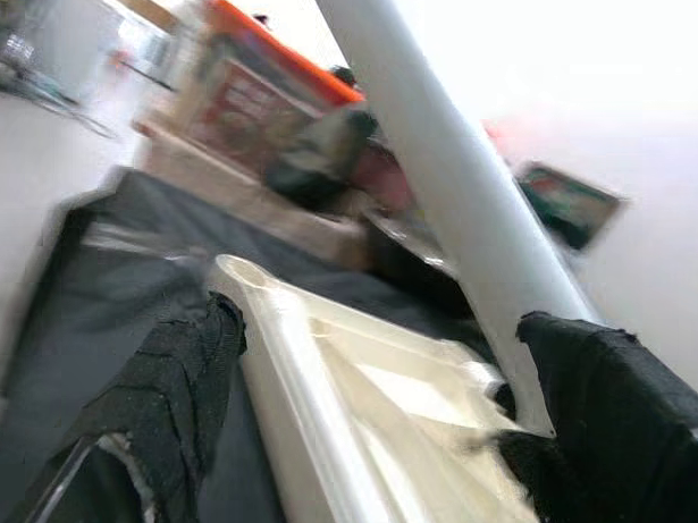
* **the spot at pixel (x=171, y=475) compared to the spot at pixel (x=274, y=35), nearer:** The spot at pixel (x=171, y=475)
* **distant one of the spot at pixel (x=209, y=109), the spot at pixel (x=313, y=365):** The spot at pixel (x=209, y=109)
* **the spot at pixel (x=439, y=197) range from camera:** 16 centimeters
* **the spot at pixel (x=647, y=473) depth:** 7 centimeters
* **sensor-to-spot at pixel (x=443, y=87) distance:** 17 centimeters
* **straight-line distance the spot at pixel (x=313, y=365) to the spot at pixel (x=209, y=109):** 81 centimeters
